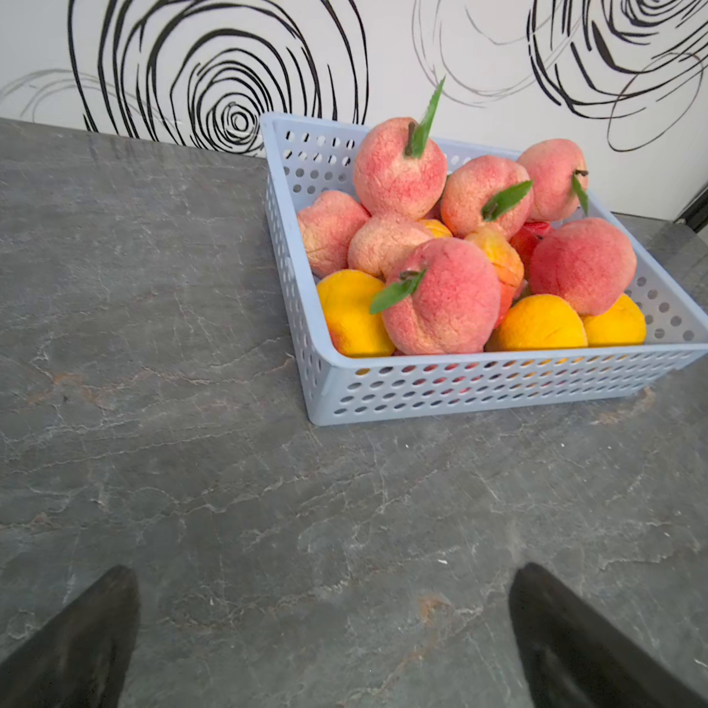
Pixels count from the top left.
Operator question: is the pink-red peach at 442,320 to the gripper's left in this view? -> no
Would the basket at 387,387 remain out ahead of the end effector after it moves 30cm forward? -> no
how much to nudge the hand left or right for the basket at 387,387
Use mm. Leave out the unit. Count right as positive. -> +40
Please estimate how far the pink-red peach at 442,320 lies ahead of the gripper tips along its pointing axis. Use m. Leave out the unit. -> 0.137
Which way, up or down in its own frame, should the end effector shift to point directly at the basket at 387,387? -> down
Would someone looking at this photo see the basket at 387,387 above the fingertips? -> yes
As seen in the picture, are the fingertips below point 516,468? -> yes
